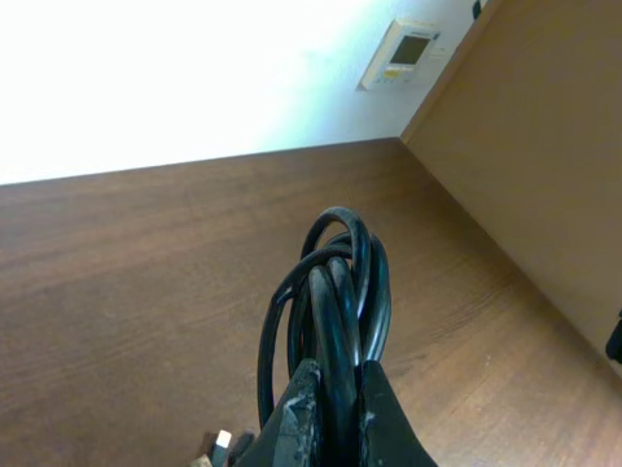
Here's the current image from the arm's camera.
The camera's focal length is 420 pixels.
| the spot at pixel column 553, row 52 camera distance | 71 centimetres |
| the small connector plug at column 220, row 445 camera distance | 41 centimetres |
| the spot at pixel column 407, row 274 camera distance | 67 centimetres |
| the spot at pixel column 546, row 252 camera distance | 78 centimetres |
